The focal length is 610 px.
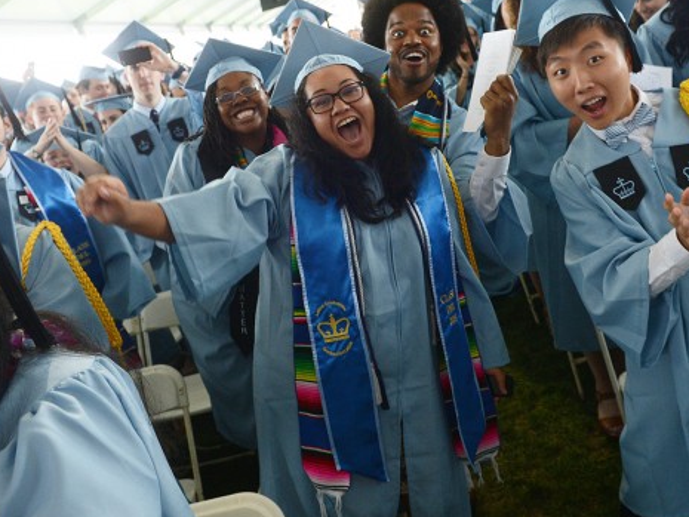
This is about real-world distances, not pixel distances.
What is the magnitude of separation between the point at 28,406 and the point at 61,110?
205 inches

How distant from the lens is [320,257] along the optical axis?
2025 millimetres

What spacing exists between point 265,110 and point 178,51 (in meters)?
14.3

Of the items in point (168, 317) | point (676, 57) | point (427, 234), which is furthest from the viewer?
point (168, 317)

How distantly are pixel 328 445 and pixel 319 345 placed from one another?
342mm

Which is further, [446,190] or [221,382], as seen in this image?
[221,382]

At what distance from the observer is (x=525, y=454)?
2995 millimetres

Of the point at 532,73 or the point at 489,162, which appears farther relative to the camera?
the point at 532,73

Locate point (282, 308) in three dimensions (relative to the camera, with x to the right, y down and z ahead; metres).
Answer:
(-0.21, 0.17, 2.15)

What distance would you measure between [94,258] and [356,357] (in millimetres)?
1332

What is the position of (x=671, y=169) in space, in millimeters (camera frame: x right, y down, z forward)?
(1016, -275, 1806)

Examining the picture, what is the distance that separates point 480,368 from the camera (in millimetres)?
2204

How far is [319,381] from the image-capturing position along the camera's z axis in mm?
2062

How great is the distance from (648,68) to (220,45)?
2.02m

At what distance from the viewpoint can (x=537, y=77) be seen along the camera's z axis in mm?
2888

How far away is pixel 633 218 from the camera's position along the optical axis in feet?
6.07

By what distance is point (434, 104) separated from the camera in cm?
254

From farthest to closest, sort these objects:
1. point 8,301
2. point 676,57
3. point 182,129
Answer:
point 182,129
point 676,57
point 8,301

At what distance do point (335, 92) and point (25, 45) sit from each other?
10.1 meters

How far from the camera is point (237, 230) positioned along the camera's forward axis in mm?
1960

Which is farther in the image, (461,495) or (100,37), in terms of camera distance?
(100,37)

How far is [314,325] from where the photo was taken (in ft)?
6.69

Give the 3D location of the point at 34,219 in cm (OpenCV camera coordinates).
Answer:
(-127, -16, 261)
